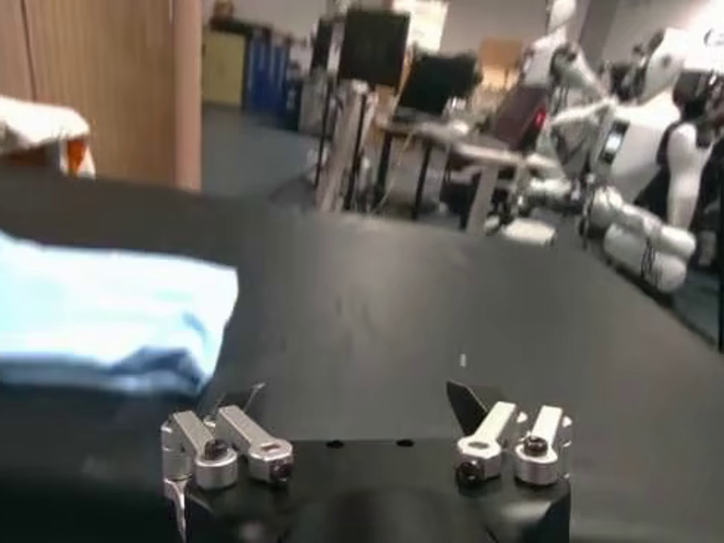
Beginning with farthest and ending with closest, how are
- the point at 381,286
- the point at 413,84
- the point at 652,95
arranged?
the point at 413,84 > the point at 652,95 > the point at 381,286

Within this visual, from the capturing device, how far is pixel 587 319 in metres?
0.589

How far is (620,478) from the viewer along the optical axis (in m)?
0.350

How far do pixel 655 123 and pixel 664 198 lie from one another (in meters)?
0.263

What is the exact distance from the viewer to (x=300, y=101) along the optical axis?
20.504 ft

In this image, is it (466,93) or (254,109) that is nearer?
(466,93)

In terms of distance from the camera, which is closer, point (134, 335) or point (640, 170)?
point (134, 335)

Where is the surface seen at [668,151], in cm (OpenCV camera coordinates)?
(102.8, -40.3, 168.2)

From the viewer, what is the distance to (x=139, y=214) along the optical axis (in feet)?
2.125

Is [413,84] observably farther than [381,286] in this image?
Yes

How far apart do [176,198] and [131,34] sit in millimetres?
1443

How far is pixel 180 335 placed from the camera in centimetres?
35.9

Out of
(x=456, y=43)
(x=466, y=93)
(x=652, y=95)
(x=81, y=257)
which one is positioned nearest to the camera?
(x=81, y=257)

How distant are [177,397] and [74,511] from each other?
0.322ft

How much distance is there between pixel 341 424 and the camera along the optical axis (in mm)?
352

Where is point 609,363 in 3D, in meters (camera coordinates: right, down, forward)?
(0.249, 0.093, 0.500)

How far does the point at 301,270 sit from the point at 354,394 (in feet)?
0.750

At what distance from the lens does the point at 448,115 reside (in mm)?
3363

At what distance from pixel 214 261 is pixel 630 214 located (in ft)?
4.713

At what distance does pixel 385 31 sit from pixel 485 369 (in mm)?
2058

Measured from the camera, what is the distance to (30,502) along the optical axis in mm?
257

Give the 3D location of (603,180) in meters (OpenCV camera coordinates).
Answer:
(0.897, -0.336, 1.853)

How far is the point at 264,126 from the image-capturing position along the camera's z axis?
6185 mm
